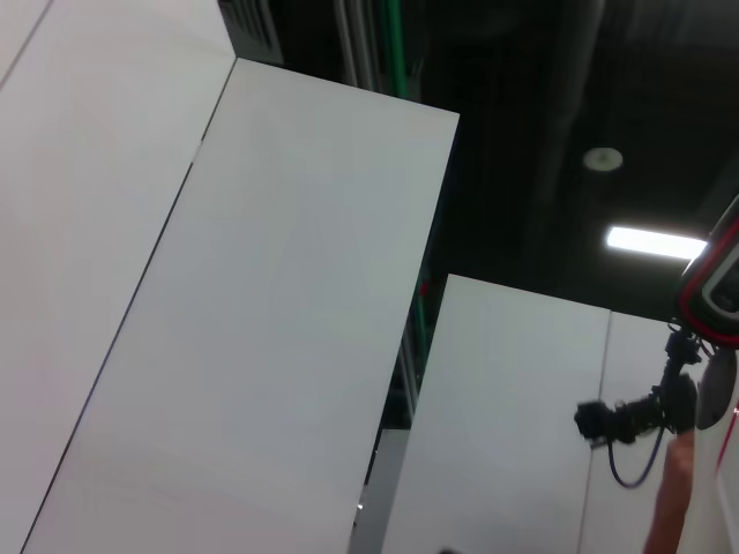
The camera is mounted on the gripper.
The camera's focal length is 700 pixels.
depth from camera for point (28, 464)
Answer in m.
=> 0.85 m
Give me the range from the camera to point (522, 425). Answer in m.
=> 1.52 m
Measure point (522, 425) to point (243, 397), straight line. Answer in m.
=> 0.76 m
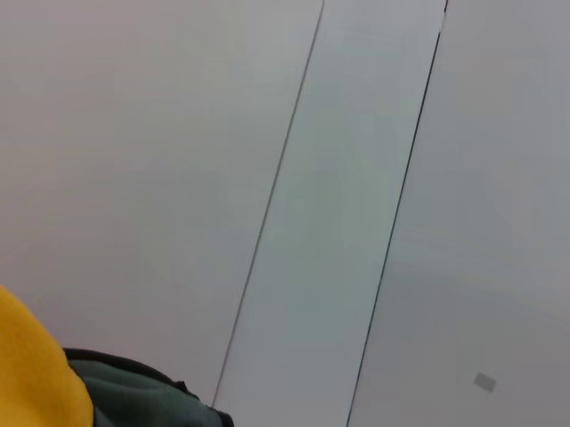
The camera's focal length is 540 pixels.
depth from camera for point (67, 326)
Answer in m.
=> 0.41 m
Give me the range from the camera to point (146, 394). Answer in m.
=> 0.34 m
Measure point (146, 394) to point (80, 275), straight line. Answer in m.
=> 0.12 m
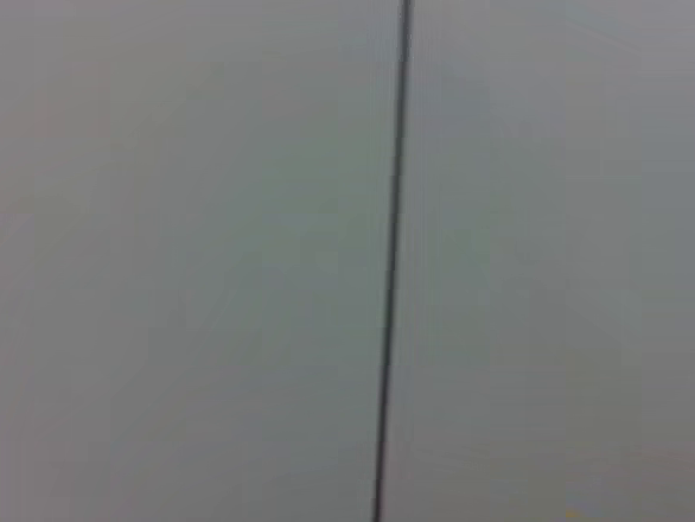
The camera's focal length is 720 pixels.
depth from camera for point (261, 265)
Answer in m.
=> 0.28 m
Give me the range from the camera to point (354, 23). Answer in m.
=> 0.30 m
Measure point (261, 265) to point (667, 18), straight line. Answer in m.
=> 0.23 m
